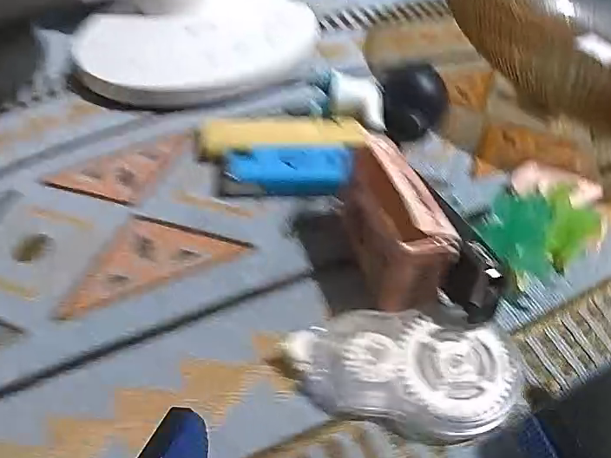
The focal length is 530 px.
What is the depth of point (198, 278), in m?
0.20
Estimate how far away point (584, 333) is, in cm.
20.5
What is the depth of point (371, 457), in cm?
16.5
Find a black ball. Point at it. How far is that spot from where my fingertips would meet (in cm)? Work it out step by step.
Where the fingertips would meet: at (357, 416), depth ≈ 13.1 cm
Black ball: at (415, 90), depth ≈ 25.0 cm
Ahead = object depth − fingertip depth = 25.0 − 13.1 = 11.9 cm
Right of the fingertips ≈ 2.8 cm
Down from the fingertips ≈ -12.6 cm
Total distance = √(ahead² + right² + down²) = √(11.9² + 2.8² + (-12.6)²) = 17.6 cm
